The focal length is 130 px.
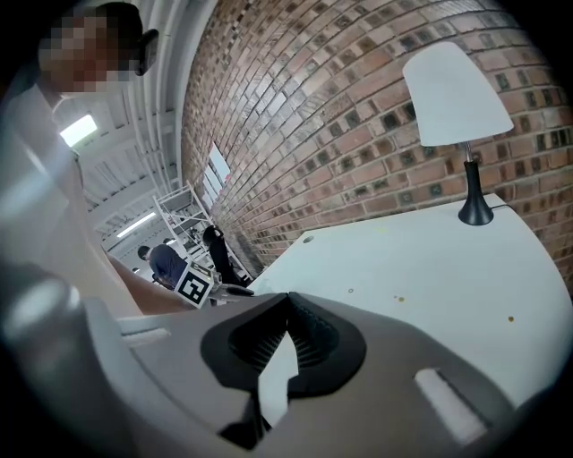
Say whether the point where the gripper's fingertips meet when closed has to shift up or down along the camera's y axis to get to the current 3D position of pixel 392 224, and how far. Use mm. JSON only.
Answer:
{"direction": "up", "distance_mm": 61}

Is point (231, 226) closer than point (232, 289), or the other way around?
point (232, 289)

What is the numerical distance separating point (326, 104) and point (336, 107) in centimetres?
3.8

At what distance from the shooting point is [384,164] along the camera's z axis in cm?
34.8

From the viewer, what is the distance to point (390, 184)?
0.367 m

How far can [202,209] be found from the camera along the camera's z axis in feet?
6.406

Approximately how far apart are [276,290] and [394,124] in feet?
2.010

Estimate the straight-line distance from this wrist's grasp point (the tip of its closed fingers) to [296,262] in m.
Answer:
0.394

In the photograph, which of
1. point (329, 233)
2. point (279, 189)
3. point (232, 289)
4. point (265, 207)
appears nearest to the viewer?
point (232, 289)

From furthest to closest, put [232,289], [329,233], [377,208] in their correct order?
[329,233] → [377,208] → [232,289]

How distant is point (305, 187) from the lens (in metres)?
0.601

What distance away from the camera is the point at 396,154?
1.016 ft

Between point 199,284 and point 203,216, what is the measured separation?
87.28 inches

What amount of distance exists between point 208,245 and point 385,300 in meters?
1.287

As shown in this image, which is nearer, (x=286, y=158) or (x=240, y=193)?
(x=286, y=158)

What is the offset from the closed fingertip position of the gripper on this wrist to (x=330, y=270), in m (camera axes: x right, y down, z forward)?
(0.125, 0.068, 0.243)

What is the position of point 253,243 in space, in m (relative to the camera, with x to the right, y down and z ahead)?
(-0.351, 0.177, 1.363)

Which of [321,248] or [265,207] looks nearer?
[321,248]

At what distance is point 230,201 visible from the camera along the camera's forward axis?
1.210 metres

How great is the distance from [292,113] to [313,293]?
63.0 cm

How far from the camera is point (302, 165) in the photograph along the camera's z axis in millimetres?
551

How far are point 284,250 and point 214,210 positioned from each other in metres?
1.268

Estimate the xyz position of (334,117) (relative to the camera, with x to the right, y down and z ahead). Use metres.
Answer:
(0.156, -0.366, 0.363)

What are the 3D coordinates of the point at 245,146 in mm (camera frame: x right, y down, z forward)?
(-244, -471, 698)

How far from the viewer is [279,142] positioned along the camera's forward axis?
553 millimetres

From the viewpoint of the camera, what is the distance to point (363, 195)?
1.479 feet

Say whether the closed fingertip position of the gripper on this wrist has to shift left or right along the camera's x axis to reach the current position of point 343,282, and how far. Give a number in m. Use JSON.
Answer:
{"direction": "right", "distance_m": 0.137}
